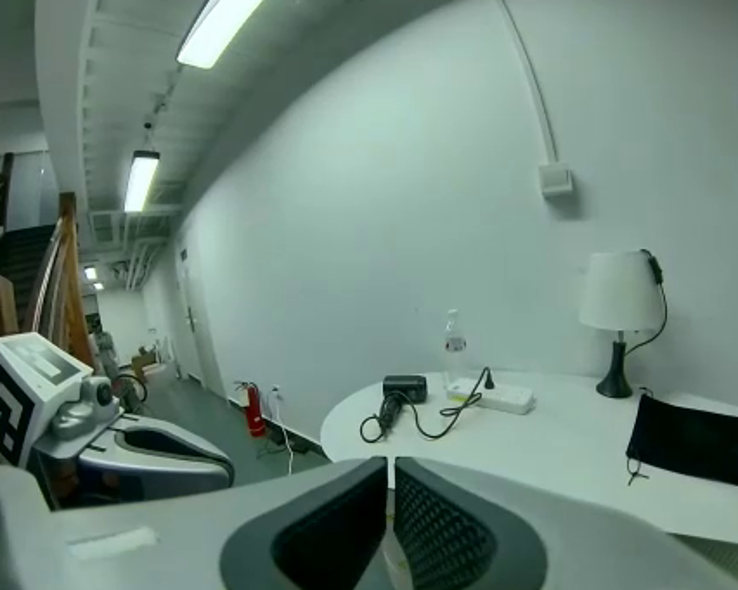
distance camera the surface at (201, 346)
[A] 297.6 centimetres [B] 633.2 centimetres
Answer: A
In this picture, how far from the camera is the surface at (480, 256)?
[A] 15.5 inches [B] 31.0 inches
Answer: B
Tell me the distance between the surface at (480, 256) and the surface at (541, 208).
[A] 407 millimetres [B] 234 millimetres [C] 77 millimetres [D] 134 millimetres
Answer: B
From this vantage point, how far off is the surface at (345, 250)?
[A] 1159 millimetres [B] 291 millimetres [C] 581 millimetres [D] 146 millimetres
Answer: A
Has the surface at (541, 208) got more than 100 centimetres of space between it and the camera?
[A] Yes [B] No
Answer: B
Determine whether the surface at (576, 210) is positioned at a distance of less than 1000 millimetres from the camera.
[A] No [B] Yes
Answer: B
